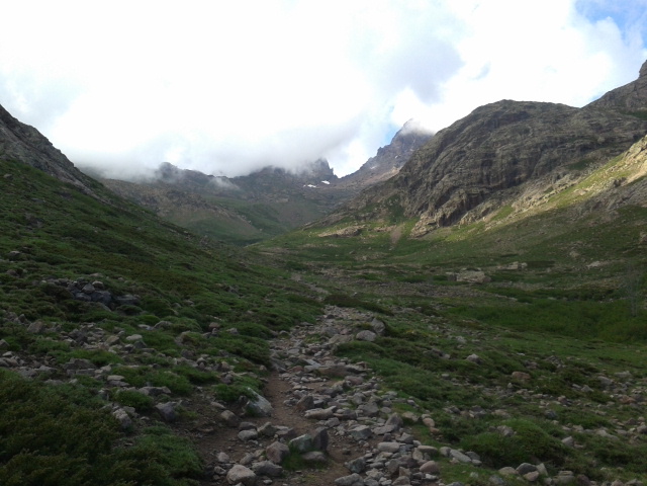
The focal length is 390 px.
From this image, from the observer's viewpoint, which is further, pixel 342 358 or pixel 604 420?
pixel 342 358

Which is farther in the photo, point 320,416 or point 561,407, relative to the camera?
point 561,407

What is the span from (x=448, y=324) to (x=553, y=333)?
15827mm

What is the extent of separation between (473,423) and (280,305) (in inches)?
1076

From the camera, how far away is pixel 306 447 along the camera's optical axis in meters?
11.9

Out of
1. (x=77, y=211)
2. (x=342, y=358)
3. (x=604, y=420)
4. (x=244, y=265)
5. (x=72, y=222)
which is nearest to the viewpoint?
(x=604, y=420)

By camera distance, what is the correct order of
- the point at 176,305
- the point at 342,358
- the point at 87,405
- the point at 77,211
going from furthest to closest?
the point at 77,211 → the point at 176,305 → the point at 342,358 → the point at 87,405

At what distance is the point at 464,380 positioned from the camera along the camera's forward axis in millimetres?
22625

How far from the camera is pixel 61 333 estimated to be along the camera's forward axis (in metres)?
17.0

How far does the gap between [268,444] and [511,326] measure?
158ft

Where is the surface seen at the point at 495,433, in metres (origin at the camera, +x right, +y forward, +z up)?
(6.12, 13.91, -6.77)

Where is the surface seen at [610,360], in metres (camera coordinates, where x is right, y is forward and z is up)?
(25.19, 34.41, -10.35)

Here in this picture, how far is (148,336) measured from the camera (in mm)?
19594

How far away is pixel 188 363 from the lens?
55.7 feet

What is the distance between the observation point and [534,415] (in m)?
18.1

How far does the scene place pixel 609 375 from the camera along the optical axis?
29125 mm

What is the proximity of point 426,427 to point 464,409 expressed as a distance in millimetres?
4021

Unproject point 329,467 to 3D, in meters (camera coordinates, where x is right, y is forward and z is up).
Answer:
(0.16, 11.28, -6.45)

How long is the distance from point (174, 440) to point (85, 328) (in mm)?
10525

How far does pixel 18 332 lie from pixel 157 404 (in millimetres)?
7247

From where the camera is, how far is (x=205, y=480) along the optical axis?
33.0 feet

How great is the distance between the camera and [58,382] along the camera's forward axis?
11891mm

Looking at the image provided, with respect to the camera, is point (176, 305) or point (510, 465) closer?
point (510, 465)
